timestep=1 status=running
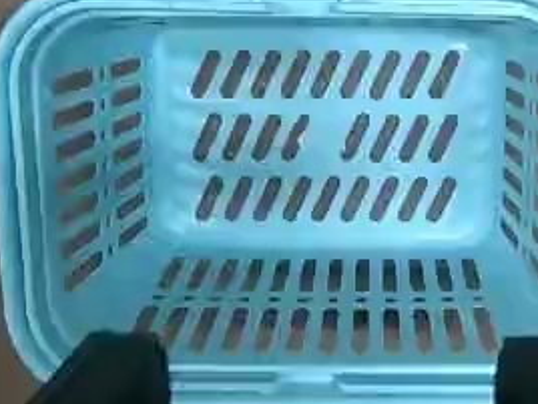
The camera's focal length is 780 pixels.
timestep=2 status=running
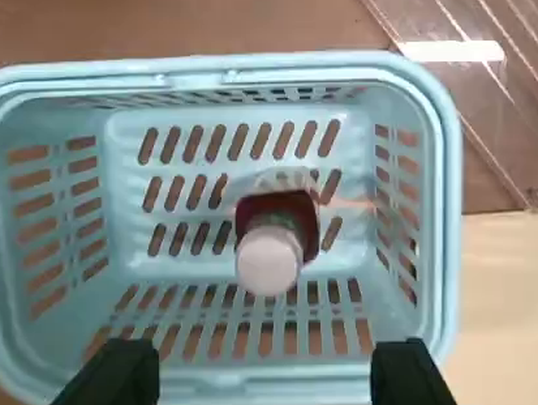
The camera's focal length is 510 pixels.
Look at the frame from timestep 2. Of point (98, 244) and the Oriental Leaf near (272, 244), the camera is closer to the Oriental Leaf near (272, 244).
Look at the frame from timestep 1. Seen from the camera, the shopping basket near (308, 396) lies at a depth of 44 cm.
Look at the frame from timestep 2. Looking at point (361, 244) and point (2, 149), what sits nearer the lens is point (2, 149).
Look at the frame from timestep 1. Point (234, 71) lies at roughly 57 cm from the camera.
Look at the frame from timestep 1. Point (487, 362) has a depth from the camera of 44 cm.
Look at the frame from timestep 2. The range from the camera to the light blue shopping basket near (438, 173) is 31 cm.
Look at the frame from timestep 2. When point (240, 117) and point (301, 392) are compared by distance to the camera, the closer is point (301, 392).
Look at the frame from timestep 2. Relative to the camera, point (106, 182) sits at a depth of 49 cm.
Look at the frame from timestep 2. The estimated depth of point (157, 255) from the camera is 52 cm.
